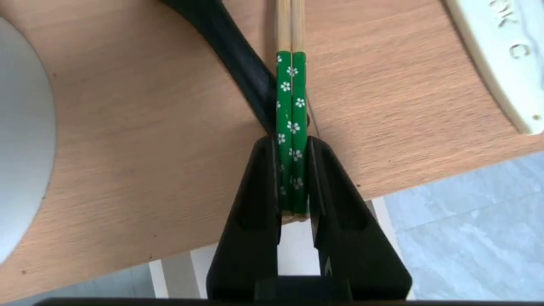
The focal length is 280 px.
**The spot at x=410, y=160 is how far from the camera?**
15.6 centimeters, roughly.

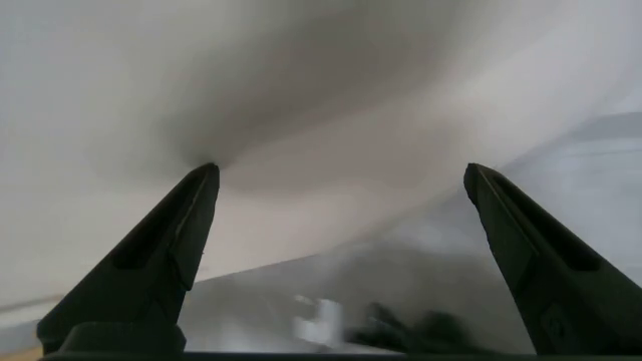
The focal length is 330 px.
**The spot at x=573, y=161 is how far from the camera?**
57.1 centimeters, roughly.

